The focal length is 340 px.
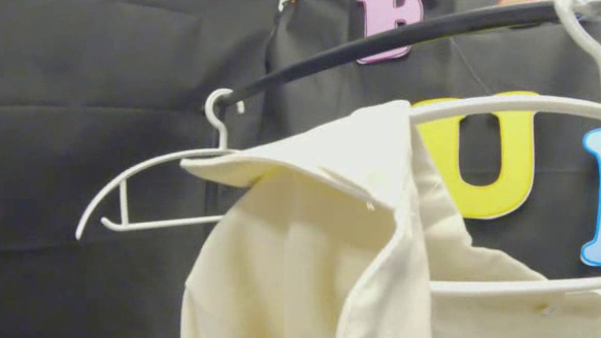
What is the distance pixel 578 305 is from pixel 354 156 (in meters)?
0.192

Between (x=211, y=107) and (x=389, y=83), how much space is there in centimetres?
57.8

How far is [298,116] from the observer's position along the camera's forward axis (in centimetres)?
105.6

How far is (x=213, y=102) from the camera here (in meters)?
0.480

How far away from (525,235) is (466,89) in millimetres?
425

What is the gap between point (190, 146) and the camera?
98.7 centimetres

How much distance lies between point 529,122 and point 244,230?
2.224 feet

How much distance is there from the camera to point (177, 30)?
0.997 meters

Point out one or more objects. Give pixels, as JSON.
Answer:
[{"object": "cream shirt", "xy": [367, 304]}]

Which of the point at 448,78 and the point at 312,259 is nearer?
the point at 312,259

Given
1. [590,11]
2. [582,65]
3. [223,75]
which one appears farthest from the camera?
[223,75]

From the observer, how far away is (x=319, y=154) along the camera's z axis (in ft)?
0.389

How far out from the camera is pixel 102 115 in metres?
0.827

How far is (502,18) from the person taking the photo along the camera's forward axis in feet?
0.576

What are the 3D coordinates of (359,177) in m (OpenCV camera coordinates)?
(0.018, 0.003, 0.101)

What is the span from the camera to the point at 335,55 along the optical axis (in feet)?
0.989

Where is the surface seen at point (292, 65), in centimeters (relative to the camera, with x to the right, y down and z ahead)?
(-1.3, -13.1, 35.2)

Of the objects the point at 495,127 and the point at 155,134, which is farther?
the point at 155,134
